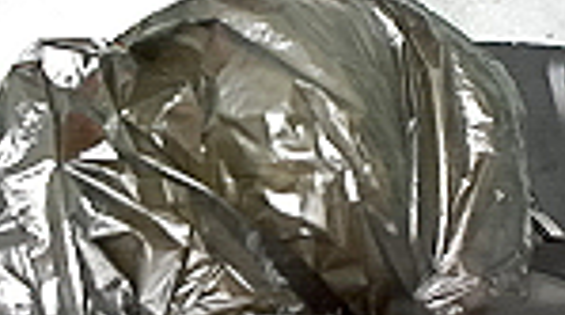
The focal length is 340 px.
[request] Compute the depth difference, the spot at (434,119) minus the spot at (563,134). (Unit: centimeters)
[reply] -36.9 centimetres
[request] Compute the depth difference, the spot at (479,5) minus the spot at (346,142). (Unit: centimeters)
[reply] 72.3 centimetres
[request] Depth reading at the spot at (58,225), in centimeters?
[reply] 14.1 centimetres
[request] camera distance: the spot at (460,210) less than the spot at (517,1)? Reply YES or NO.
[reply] YES
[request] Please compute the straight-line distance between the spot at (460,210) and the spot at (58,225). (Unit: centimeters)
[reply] 15.7 centimetres
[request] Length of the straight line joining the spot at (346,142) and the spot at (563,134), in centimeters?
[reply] 55.1 centimetres
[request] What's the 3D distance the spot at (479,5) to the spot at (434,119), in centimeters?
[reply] 91.3 centimetres
